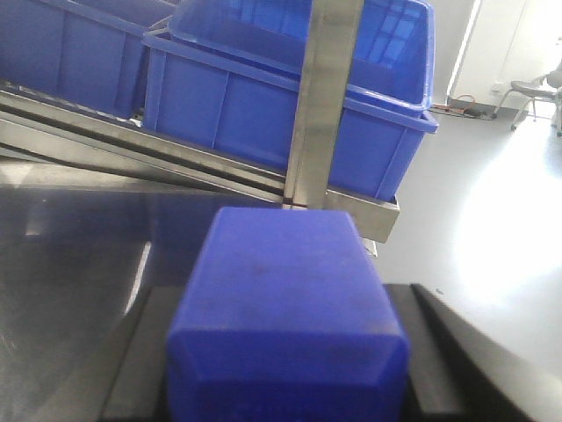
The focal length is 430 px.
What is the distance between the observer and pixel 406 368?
0.249ft

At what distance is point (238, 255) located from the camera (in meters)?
0.094

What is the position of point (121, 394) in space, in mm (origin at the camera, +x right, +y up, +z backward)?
(-26, -33, -74)

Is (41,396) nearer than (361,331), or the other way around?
(361,331)

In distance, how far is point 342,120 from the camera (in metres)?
0.679

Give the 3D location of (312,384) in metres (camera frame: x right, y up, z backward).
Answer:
(0.005, -0.030, -0.070)

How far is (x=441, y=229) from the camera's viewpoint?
7.121ft

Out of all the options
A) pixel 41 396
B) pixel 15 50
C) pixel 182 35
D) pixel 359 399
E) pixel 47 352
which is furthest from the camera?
pixel 15 50

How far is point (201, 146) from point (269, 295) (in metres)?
0.660

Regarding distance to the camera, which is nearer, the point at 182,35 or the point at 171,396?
the point at 171,396

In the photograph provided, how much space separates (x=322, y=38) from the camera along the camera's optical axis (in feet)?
1.880

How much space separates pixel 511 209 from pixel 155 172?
227.9 centimetres

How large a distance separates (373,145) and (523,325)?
4.236ft

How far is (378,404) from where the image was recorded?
71 millimetres

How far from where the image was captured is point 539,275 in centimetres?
189.9

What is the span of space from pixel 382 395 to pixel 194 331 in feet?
0.104

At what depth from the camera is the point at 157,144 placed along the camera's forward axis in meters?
0.705

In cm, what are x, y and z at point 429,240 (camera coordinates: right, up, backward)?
(70.5, -20.7, -206.6)

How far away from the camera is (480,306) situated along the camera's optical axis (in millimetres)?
1675

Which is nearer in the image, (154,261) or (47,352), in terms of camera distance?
(47,352)

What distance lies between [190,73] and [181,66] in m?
0.017

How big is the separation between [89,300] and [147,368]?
1.288 feet

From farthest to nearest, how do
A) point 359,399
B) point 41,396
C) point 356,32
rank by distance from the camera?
point 356,32 > point 41,396 > point 359,399
